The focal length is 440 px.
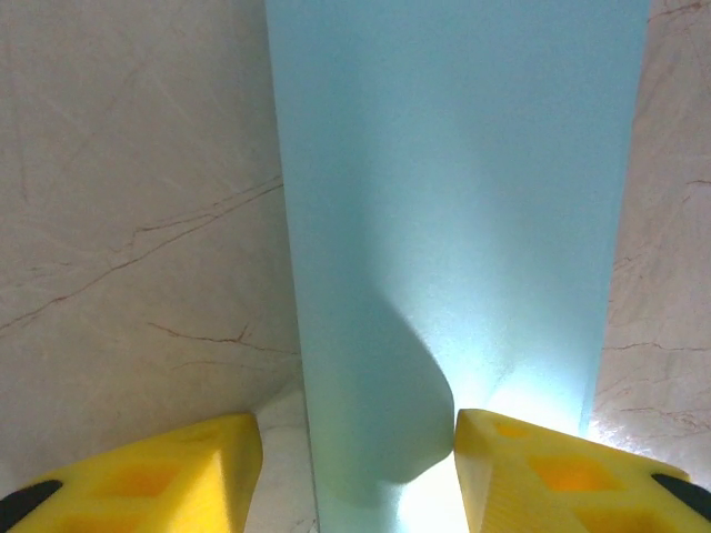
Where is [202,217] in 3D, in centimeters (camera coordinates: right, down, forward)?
(-2.5, -0.9, 7.5)

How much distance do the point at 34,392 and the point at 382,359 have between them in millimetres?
64

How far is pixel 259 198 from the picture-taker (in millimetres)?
78

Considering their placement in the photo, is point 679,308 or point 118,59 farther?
point 679,308

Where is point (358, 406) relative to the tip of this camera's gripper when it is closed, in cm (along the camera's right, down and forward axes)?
(0.1, -0.4, 0.4)

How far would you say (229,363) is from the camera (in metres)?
0.085

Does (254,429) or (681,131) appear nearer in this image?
(254,429)

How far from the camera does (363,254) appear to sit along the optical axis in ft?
0.283

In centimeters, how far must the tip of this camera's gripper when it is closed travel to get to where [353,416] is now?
0.5

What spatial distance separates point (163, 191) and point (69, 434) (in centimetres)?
4.8

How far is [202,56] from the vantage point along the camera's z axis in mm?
68

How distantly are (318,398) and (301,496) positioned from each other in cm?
2.8

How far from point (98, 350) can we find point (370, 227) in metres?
0.054

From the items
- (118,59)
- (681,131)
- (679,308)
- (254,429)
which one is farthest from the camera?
(679,308)

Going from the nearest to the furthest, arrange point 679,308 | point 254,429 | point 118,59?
point 118,59 → point 254,429 → point 679,308

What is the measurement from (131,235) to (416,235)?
53 millimetres

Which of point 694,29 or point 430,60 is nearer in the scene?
point 430,60

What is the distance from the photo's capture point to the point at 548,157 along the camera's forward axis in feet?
0.317

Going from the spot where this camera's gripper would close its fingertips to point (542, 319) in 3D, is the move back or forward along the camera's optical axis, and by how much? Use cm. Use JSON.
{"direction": "forward", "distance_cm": 1.8}

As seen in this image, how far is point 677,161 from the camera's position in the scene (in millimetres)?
115

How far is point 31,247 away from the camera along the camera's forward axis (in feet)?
0.220

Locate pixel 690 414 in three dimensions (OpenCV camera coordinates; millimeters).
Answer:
(125, 54, 159)

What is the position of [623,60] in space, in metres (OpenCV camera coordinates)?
(0.062, -0.047, 0.098)

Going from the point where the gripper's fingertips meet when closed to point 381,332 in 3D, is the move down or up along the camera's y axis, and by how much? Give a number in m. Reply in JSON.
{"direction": "up", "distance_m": 0.021}

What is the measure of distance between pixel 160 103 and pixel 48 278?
0.109 ft

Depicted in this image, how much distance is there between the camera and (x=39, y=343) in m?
0.072

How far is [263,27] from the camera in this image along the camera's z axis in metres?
0.070
